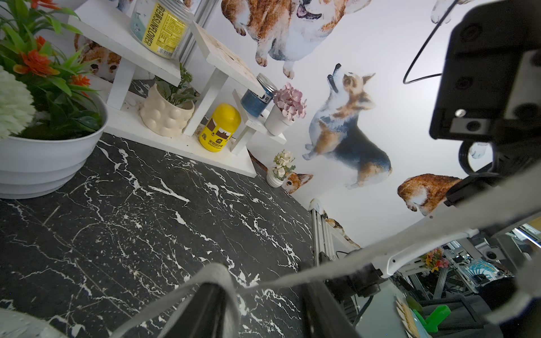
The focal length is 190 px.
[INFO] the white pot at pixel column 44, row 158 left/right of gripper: left
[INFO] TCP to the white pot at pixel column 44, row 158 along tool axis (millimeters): 110
